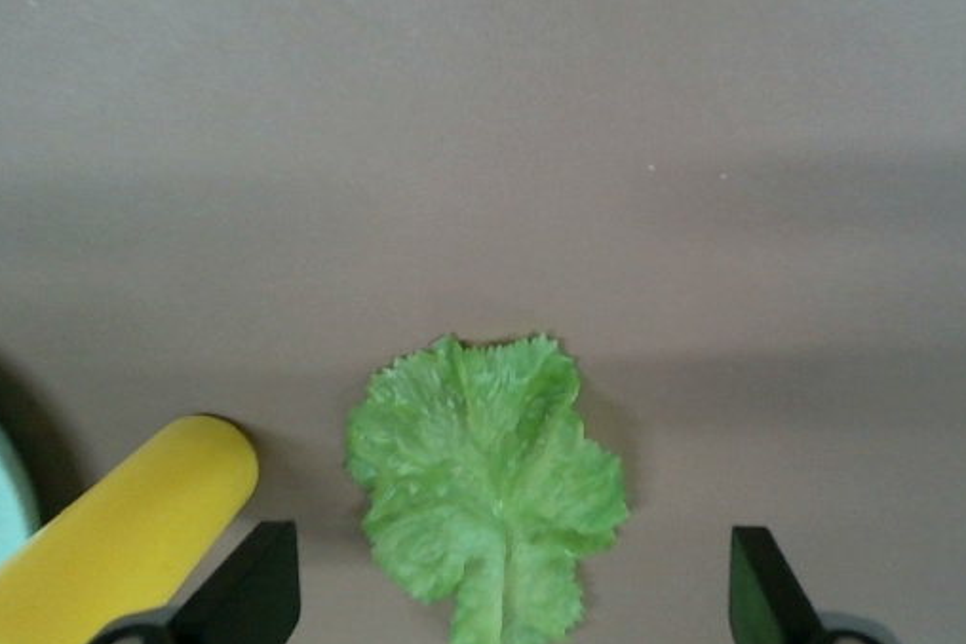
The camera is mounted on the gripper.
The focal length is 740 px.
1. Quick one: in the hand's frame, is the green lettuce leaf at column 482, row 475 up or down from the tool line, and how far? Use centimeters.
down: 4.0
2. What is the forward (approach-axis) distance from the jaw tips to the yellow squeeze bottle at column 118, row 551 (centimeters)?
6.9
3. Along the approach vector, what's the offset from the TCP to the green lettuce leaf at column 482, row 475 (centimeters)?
13.7
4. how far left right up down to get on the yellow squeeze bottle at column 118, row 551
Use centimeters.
left: 13.4, down: 3.8
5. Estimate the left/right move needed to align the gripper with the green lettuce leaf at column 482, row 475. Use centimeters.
left: 2.4
